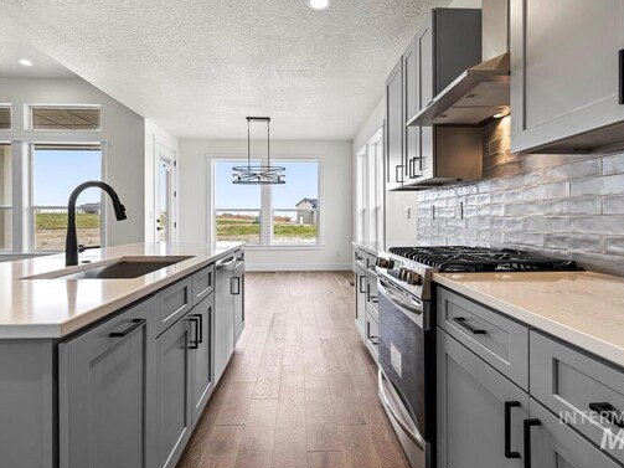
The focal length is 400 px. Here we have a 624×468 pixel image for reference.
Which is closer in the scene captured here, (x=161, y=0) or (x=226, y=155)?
(x=161, y=0)

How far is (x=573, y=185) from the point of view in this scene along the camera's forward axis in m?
1.60

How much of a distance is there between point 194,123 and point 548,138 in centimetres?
622

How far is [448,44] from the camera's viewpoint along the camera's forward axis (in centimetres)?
209

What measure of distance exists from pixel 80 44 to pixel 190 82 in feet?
4.08

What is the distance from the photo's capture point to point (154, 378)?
1.38 metres

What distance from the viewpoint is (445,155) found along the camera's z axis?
2.30 meters

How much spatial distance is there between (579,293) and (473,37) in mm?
1560

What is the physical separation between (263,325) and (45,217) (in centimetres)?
428

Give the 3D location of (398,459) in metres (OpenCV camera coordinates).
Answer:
(0.40, 1.04, 1.88)

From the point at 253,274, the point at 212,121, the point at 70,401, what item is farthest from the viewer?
the point at 253,274

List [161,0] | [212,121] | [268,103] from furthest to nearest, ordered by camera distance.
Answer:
[212,121], [268,103], [161,0]

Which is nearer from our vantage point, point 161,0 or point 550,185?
point 550,185

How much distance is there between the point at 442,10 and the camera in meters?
2.09

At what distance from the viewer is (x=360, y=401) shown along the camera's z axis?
245 centimetres

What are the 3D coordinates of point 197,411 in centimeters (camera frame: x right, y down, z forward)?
(-56, 87, 201)

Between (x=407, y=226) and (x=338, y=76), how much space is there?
6.03 ft

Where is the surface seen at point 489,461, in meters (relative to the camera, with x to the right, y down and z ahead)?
(0.50, 0.64, 1.14)

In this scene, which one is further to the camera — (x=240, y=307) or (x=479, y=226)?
(x=240, y=307)

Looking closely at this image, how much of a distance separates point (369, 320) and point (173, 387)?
1.70 m

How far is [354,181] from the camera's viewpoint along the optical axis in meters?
7.82

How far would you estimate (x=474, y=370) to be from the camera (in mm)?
1214

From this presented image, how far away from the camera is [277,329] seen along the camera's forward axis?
392 cm
